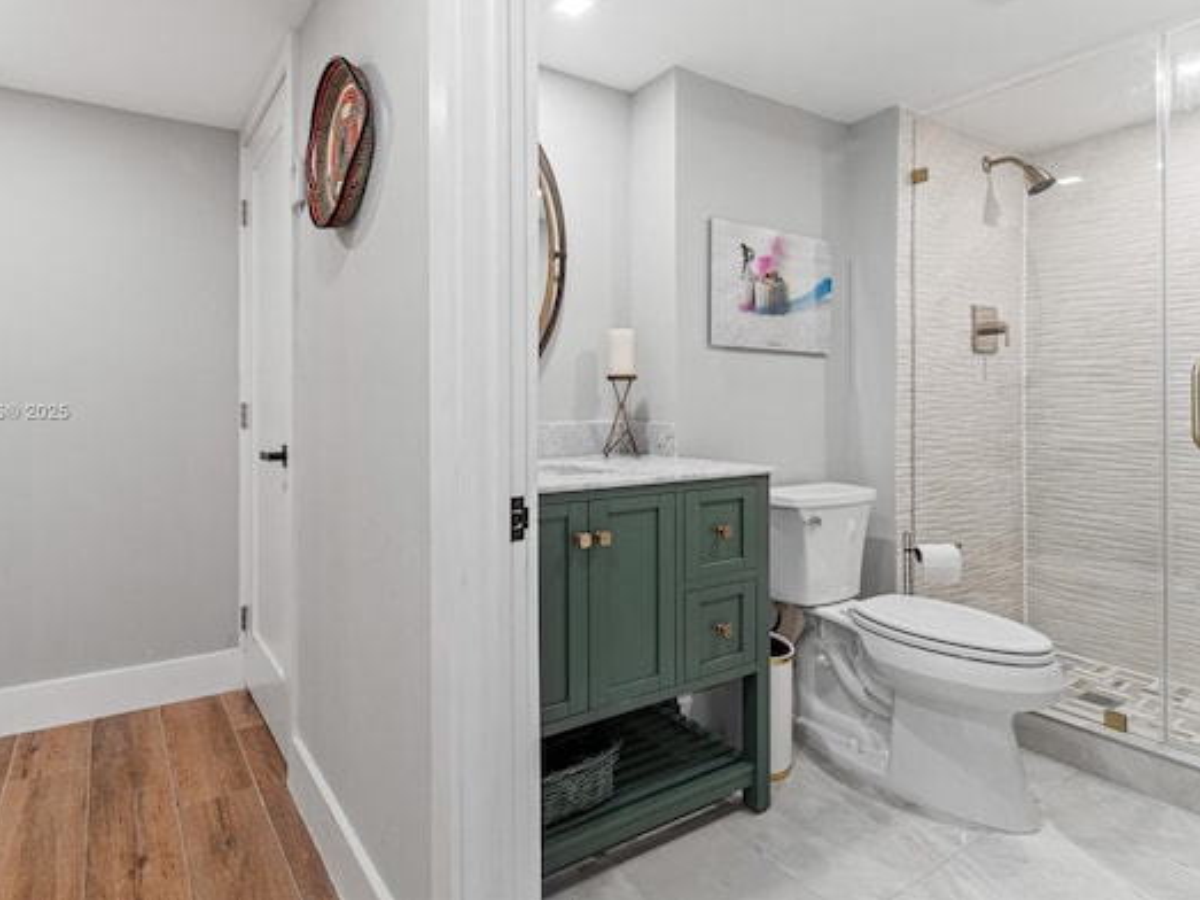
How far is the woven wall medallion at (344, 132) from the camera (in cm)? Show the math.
Endpoints: (348, 59), (330, 229)
True size ~ 38.5 cm
Size in pixels = sqrt((348 - 330)**2 + (229 - 59)**2) = 171 px
Focal length ~ 690 px
Distance from the camera = focal length * true size / size in pixels = 690 * 38.5 / 171 = 155.4 cm
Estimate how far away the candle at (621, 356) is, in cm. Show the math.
Endpoints: (622, 327), (621, 378)
True size ~ 16.5 cm
Size in pixels = sqrt((622 - 621)**2 + (378 - 327)**2) = 51 px
Distance from the camera = focal length * true size / size in pixels = 690 * 16.5 / 51 = 223.2 cm
